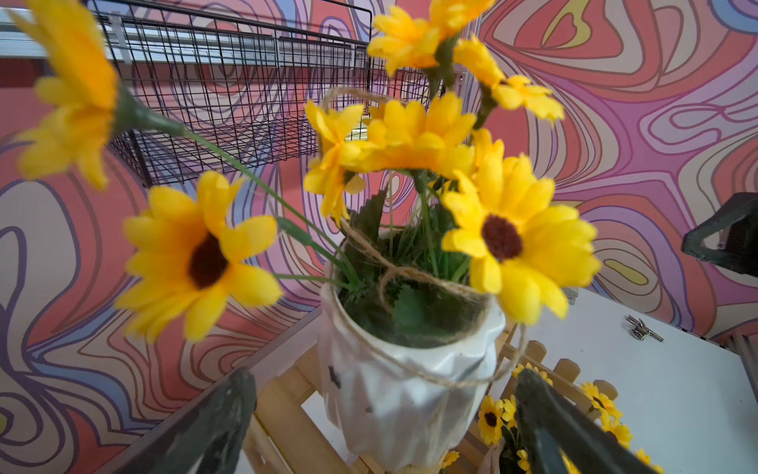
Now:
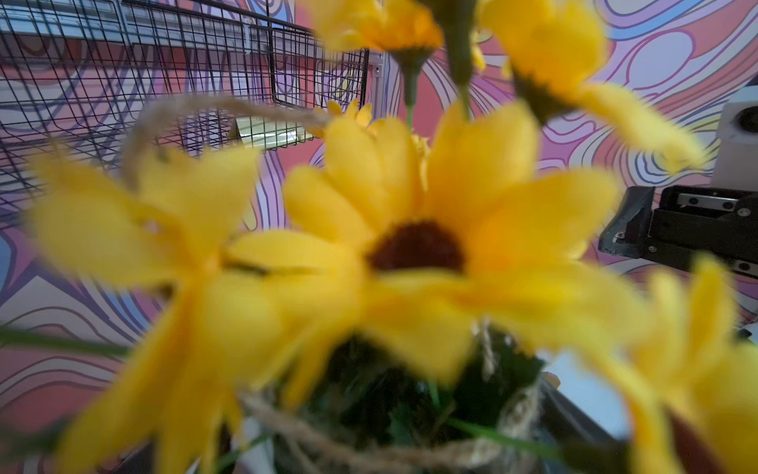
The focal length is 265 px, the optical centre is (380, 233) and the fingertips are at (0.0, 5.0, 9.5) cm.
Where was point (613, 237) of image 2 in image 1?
[704, 241]
